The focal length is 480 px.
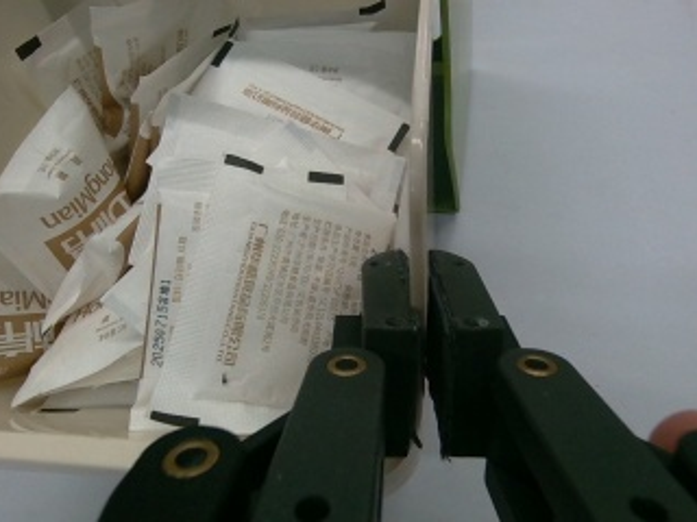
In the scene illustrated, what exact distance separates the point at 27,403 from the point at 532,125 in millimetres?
231

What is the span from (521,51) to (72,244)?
257 millimetres

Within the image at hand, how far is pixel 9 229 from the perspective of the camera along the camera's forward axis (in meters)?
0.12

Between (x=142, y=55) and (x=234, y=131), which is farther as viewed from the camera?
(x=142, y=55)

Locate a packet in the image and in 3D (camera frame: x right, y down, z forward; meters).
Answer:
(266, 286), at (-0.016, 0.005, 0.097)

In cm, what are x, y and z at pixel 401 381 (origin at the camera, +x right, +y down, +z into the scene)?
(0.9, 1.9, 7.5)

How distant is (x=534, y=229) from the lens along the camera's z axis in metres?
0.19

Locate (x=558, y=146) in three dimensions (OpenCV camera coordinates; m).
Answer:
(0.101, -0.055, 0.221)

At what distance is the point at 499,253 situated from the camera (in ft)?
0.62

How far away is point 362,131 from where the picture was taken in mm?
129

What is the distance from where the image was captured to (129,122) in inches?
6.64

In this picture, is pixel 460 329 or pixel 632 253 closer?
pixel 460 329

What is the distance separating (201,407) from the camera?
0.10 m

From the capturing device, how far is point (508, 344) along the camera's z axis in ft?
0.25

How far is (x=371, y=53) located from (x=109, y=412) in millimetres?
121

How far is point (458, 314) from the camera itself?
0.08 metres

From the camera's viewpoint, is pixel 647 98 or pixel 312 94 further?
pixel 647 98

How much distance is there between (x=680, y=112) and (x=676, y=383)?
14.6 cm
